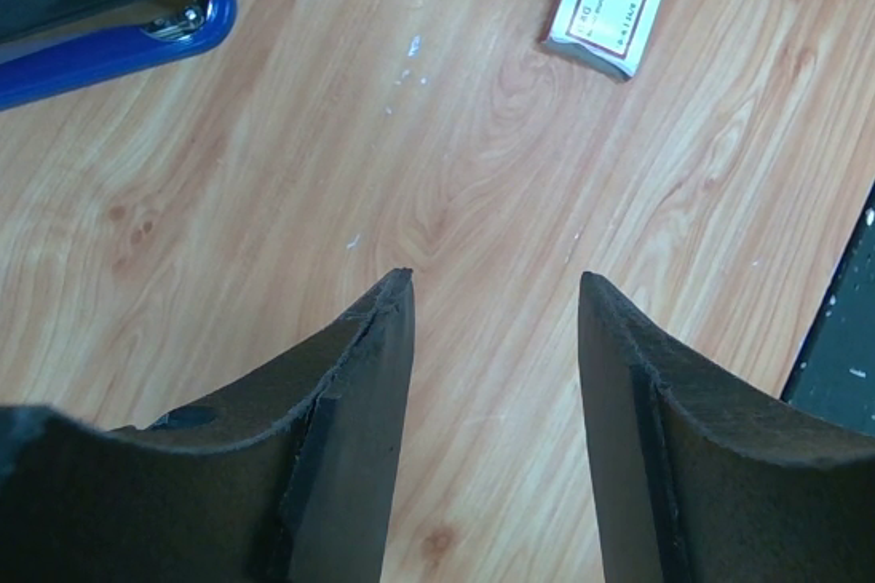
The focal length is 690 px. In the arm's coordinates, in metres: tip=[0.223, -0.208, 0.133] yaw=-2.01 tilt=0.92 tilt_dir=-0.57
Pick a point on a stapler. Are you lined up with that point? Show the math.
Stapler: at (87, 0)
Spot straight below the gripper: (442, 254)
Offset right in the image ≈ -0.107 m
Offset up in the image ≈ 0.075 m
Image right, in the arm's axes = (cos(yaw), sin(yaw)) = (cos(-2.01), sin(-2.01)) = (-0.425, -0.905)
Image up, in the arm's axes = (-sin(yaw), cos(yaw)) = (0.905, -0.425)
Move = offset right * image right + offset up * image up = -0.107 * (-0.425, -0.905) + 0.075 * (0.905, -0.425) = (0.113, 0.065) m
Goal = tip + move = (0.223, -0.208) + (0.113, 0.065) = (0.336, -0.143) m
Length of the move = sqrt(0.113^2 + 0.065^2) = 0.130 m
Lined up (within 0.02 m)? 0.130 >= 0.02, so no
